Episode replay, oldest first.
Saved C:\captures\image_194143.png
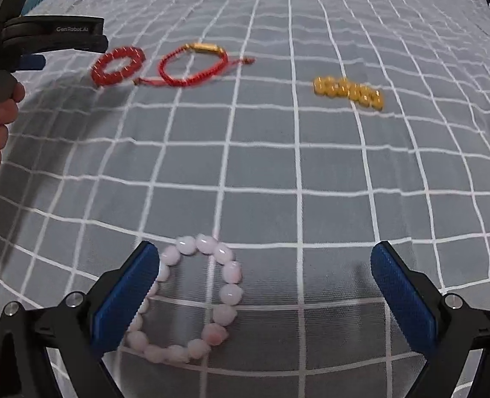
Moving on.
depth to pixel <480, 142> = 17 cm
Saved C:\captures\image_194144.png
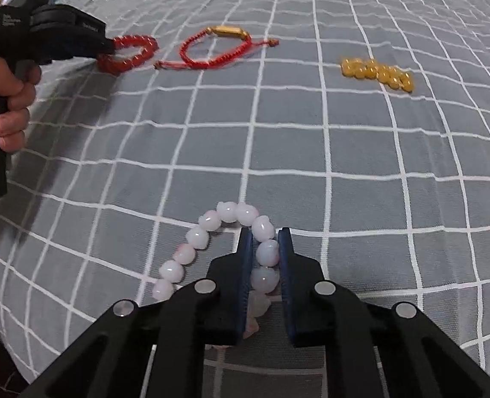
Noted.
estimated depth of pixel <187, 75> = 20 cm
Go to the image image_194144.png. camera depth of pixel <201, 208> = 15 cm
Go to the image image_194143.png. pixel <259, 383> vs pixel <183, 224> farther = Pixel <183, 224>
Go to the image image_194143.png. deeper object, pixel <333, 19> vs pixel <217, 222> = Pixel <333, 19>
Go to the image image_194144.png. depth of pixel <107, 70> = 23 cm
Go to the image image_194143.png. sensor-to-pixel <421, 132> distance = 18 cm
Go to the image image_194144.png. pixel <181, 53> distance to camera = 21 cm
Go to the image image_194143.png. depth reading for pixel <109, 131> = 20 cm
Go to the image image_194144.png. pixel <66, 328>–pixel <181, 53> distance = 24 cm
